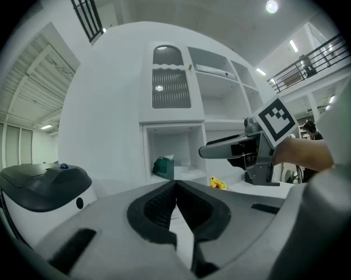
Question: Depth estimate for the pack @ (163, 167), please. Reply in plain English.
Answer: Estimated at 36.7 cm.

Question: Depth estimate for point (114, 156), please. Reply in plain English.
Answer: Estimated at 55.7 cm.

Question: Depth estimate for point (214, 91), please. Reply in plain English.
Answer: Estimated at 62.6 cm.

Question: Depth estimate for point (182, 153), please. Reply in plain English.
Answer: Estimated at 60.3 cm.

